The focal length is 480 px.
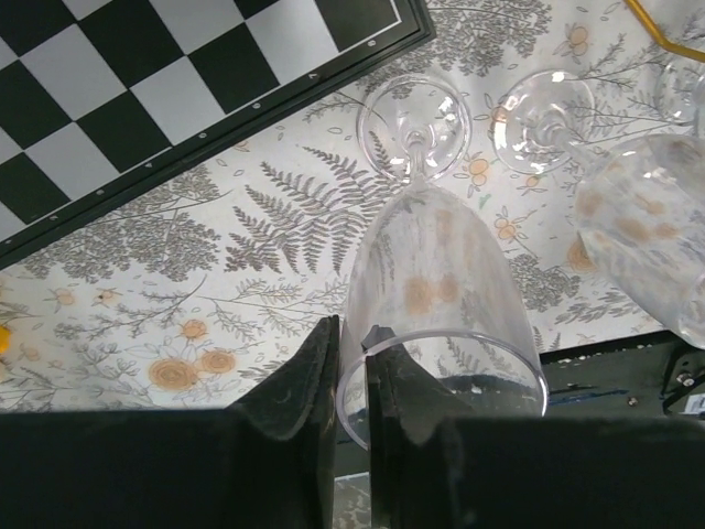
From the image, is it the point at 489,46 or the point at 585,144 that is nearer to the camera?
the point at 489,46

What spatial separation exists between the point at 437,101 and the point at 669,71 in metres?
0.149

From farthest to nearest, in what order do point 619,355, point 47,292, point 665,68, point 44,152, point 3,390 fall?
1. point 619,355
2. point 3,390
3. point 47,292
4. point 665,68
5. point 44,152

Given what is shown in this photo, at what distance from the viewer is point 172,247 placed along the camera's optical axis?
0.332 meters

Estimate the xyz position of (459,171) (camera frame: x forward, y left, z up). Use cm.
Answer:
(31.9, -7.3, 6.3)

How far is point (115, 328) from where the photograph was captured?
369 mm

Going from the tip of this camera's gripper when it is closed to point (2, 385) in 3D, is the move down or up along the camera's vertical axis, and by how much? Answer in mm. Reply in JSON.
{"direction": "down", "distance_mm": 79}

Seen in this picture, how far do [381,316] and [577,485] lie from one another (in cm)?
9.4

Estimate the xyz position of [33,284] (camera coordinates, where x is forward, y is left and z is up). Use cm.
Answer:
(34.0, 22.7, -1.5)

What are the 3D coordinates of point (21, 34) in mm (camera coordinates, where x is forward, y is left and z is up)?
(234, 161, 112)

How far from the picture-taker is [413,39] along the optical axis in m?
0.251

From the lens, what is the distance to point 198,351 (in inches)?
15.36

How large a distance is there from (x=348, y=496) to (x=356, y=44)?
0.468m

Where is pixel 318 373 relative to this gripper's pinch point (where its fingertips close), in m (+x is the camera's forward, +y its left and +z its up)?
(-0.054, 0.009, -0.001)

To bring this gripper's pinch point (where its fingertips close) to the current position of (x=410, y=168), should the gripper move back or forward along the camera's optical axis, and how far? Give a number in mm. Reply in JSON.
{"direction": "forward", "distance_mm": 165}

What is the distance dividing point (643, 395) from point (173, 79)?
511 mm

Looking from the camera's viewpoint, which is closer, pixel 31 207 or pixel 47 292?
pixel 31 207

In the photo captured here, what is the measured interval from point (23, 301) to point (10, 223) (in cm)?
8.3

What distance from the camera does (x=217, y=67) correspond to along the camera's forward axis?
0.250m

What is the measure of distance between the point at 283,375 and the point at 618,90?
30.4cm

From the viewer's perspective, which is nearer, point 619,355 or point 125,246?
point 125,246

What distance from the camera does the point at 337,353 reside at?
0.111 metres

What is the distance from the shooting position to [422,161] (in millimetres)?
312

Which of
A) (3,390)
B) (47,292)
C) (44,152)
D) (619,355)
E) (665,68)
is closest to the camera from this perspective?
(44,152)

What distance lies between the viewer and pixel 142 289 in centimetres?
35.0

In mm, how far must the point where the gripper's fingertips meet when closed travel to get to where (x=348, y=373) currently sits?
42

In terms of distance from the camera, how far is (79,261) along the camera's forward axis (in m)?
0.333
